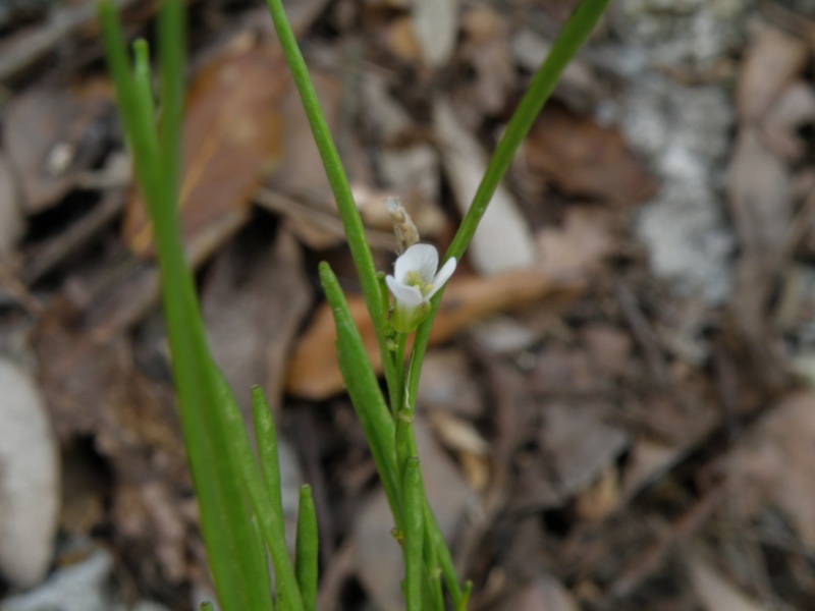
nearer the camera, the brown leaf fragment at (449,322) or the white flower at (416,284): white flower
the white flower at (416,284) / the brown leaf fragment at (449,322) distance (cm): 8.7
